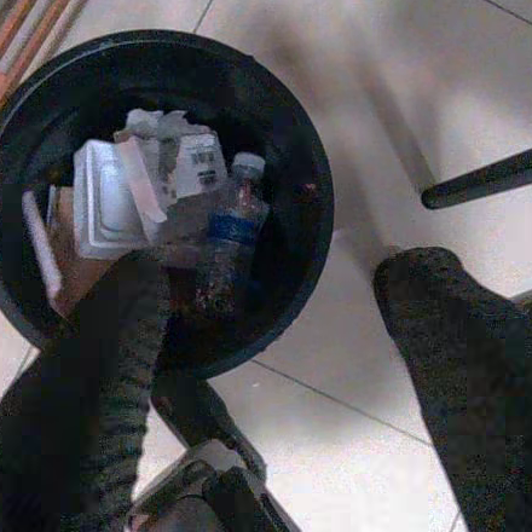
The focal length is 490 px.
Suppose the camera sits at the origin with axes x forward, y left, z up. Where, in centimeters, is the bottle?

(49.7, 0.0, 2.3)

